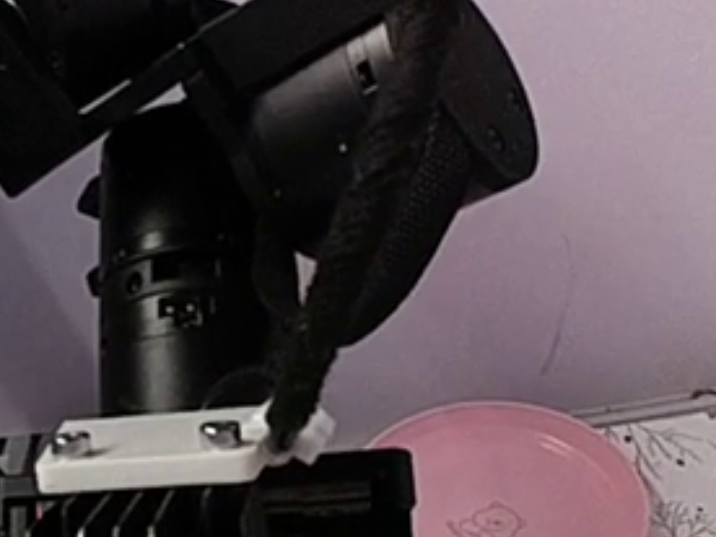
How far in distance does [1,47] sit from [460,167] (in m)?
0.11

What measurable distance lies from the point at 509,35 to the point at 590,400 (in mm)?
317

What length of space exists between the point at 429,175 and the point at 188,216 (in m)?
0.07

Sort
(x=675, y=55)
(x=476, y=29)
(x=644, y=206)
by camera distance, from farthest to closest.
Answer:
(x=644, y=206)
(x=675, y=55)
(x=476, y=29)

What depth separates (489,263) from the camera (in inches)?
25.63

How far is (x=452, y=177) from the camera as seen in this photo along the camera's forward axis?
19.3 centimetres

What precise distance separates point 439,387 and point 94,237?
292mm

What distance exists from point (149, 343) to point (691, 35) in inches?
19.89

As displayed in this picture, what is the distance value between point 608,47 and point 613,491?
294mm

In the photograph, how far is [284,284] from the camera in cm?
23.1

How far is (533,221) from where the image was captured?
63.9 cm

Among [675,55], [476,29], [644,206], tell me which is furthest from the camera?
[644,206]

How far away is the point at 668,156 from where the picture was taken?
62.7 centimetres

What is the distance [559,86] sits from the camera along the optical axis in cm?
59.2

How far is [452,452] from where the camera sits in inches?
23.93

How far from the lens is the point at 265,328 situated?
223 mm

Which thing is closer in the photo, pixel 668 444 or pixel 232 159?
pixel 232 159

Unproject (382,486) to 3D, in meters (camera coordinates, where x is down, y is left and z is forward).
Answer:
(0.048, -0.006, 0.194)

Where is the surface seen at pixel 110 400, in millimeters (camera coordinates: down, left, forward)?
(34, 63, 217)

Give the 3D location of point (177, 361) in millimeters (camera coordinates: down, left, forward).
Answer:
(22, 43, 210)

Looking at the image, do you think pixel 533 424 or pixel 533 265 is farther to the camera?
pixel 533 265

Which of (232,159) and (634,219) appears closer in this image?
(232,159)

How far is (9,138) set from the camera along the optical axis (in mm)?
214
